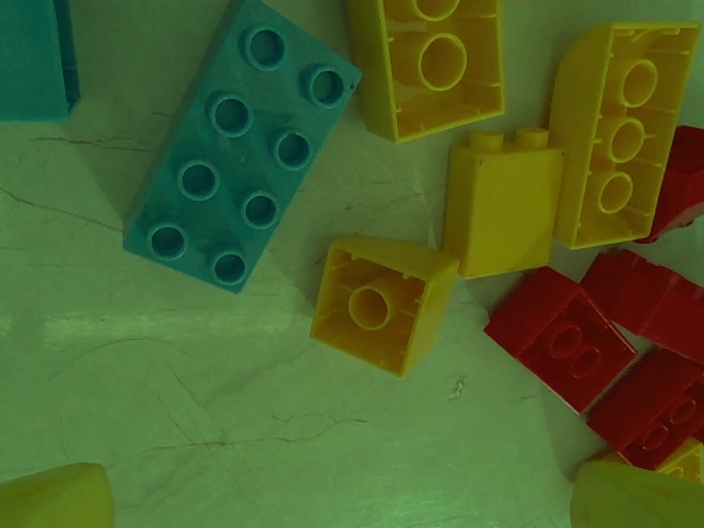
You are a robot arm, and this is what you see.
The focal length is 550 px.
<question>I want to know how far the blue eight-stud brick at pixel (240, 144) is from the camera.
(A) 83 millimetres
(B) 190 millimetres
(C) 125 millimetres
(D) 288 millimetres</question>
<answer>C</answer>
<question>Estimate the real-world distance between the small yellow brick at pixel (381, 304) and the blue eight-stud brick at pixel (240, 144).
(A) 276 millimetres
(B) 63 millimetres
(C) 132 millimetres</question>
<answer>B</answer>
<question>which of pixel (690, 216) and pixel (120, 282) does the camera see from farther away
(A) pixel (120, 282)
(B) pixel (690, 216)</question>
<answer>B</answer>
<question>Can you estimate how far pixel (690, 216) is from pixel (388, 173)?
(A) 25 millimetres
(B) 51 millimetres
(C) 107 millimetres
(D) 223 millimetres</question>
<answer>C</answer>
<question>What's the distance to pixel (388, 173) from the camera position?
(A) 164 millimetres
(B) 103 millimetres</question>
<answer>A</answer>
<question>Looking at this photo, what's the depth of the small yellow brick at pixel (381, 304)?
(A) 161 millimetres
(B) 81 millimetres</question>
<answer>A</answer>
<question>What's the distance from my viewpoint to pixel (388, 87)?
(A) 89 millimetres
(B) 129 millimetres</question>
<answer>B</answer>
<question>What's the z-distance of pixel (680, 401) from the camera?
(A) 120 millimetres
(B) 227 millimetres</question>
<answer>B</answer>
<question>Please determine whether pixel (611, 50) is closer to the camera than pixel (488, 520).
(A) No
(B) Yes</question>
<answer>B</answer>
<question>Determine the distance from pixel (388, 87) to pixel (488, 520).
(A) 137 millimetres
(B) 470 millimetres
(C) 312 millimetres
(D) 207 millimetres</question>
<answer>D</answer>
